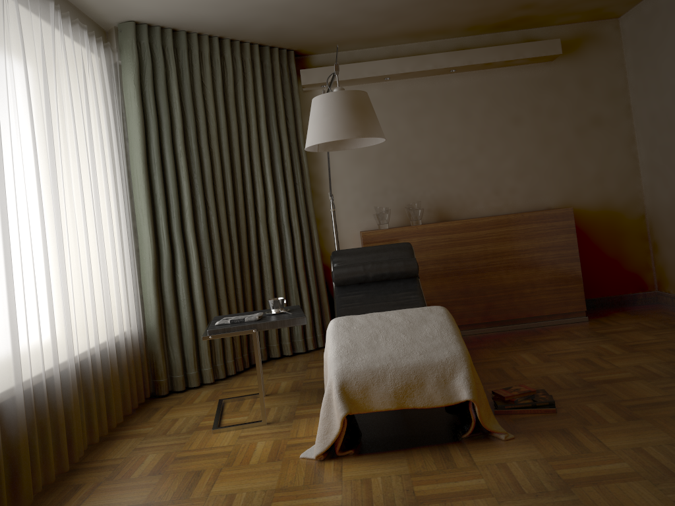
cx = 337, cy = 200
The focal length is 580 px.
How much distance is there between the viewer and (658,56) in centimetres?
455

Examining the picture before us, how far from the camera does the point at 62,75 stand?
3.05 metres

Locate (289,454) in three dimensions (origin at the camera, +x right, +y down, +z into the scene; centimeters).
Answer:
(-21, 112, 257)

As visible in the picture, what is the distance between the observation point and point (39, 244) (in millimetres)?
2608

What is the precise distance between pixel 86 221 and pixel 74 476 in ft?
4.14

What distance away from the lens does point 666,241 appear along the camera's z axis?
4.74 meters

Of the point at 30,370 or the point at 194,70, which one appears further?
the point at 194,70

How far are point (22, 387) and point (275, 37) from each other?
3.07 metres

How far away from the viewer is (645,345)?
12.0 feet

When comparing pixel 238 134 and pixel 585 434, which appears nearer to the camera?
pixel 585 434

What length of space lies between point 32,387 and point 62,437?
32 centimetres

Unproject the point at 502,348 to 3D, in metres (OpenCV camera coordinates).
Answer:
(1.13, 1.02, 4.00)

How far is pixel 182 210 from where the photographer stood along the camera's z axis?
3994 mm

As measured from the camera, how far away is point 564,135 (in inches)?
198

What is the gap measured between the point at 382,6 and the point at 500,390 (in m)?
2.67

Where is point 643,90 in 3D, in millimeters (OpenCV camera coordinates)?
(2531, -912, 4823)

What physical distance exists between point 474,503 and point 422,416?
90 cm

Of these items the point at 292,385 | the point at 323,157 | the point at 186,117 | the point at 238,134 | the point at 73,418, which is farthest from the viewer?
the point at 323,157

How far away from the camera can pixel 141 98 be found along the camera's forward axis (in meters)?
3.85

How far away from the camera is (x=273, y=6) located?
389cm

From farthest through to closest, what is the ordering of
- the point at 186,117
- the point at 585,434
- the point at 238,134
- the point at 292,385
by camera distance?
the point at 238,134
the point at 186,117
the point at 292,385
the point at 585,434

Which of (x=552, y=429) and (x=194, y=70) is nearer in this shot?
(x=552, y=429)

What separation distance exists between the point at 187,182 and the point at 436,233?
1.94 m
